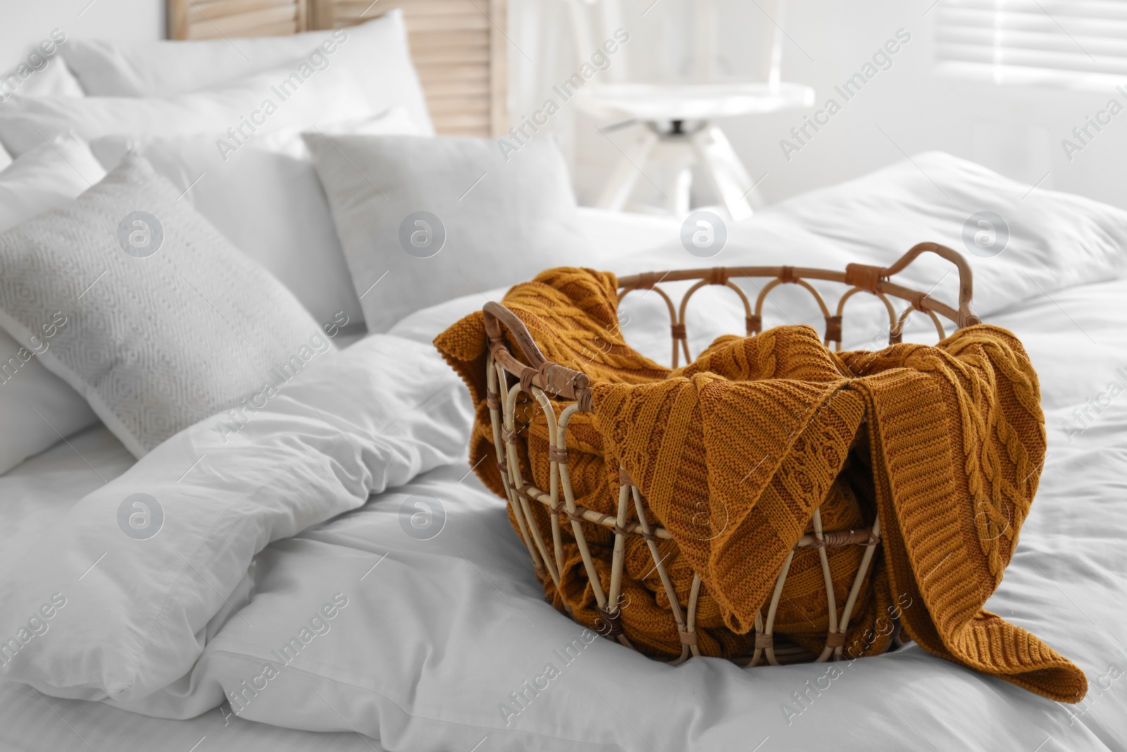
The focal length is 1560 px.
camera-to-pixel 1103,367 minus camera-to-mustard knitted blanket at 782,470?
That's about 2.2 feet.
How far does the white pillow at 255,56 lie from the point of view of this shot?
The depth is 8.4 feet.
depth from camera for the chair leg at 726,171
It's 13.3 feet away.
Depth estimate for the rattan basket handle at 534,359, please.
Its depth is about 4.2 feet.
Report the depth value at the wicker basket at 620,524.
Approximately 4.1 feet.
What's the camera's distance to pixel 907,70?
Estimated at 12.7 feet.
From the viewpoint of this shot, is pixel 81,319 under 2.6 feet away? (Y/N)
N
Tell me the distance between the camera and pixel 270,619.
Close to 4.4 feet.
